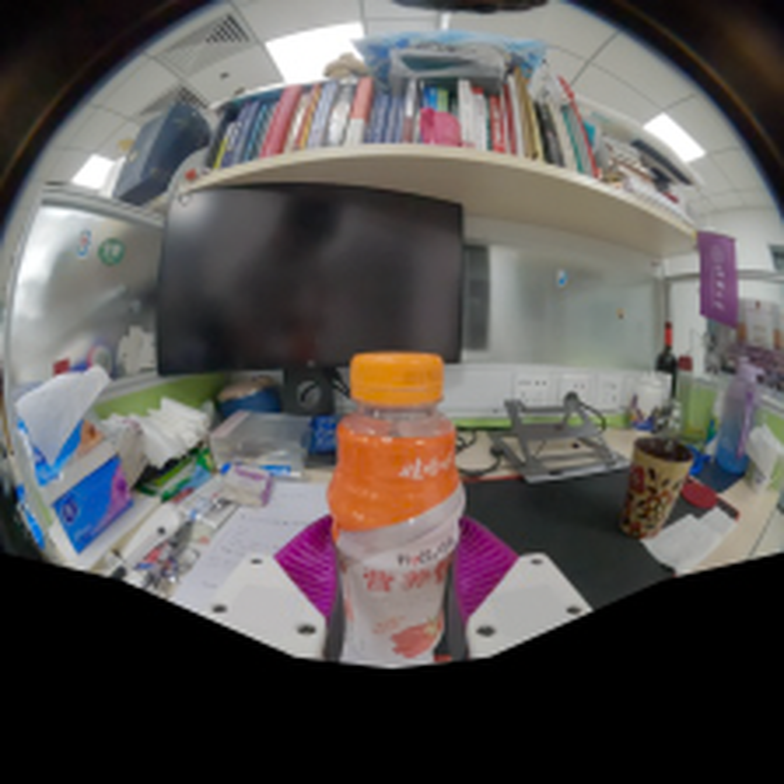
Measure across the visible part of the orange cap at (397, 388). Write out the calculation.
Physical size ~ 1.6 cm
Edge pixels: (397, 355), (397, 407)
Size in the image = 407 - 355 = 52 px
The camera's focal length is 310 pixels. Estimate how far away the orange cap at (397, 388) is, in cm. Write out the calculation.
Distance = focal length * physical size / size in the image = 310 * 1.6 / 52 = 9.5 cm
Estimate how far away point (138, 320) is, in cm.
44.3
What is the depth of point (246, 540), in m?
0.264
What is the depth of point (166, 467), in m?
0.347
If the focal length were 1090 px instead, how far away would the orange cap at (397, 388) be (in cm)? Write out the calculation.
Distance = focal length * physical size / size in the image = 1090 * 1.6 / 52 = 33.5 cm
